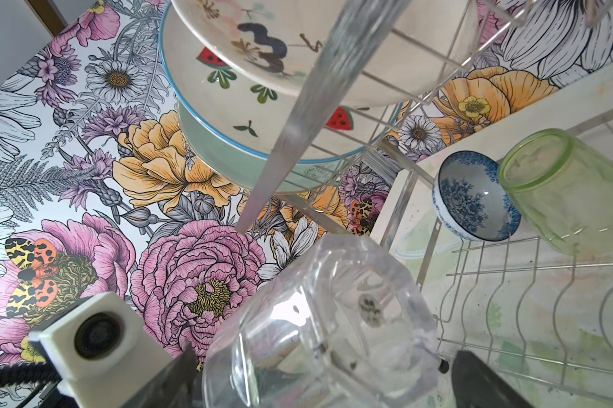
the blue-and-white bowl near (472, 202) ahead of fingertips along the gripper's axis (inches) = 11.5
the blue-and-white bowl left/right of gripper = right
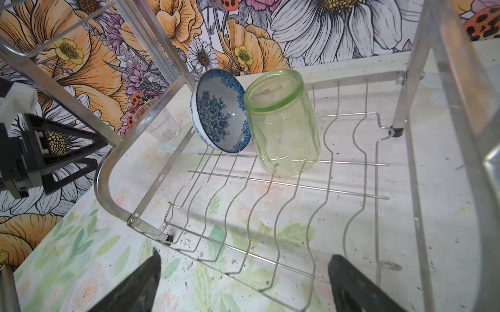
the dish rack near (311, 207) ahead of fingertips along the gripper's axis (inches) = 5.0
the dish rack left/right of gripper = right
